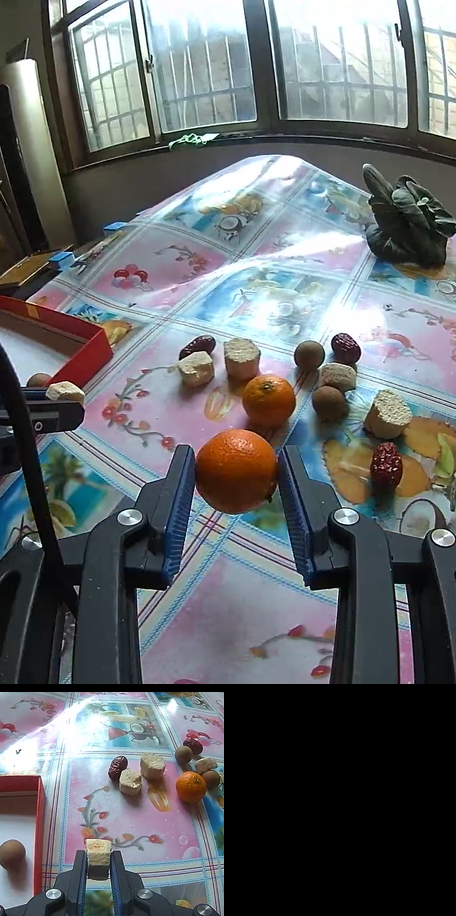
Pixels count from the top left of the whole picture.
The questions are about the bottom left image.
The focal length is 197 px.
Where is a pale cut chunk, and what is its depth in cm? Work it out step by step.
Pixel: (97, 854)
Edges: (87, 859), (109, 859)
Apparent span = 109 - 87 = 22 px
True span ≈ 1.3 cm
Distance from the camera = focal length * true span / apparent span = 197 * 1.3 / 22 = 11.6 cm
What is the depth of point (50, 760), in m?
0.227
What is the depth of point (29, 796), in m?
0.194
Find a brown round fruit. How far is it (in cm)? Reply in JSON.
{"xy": [11, 853], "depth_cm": 14.2}
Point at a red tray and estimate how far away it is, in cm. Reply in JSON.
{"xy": [39, 825], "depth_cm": 15.7}
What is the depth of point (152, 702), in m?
0.313
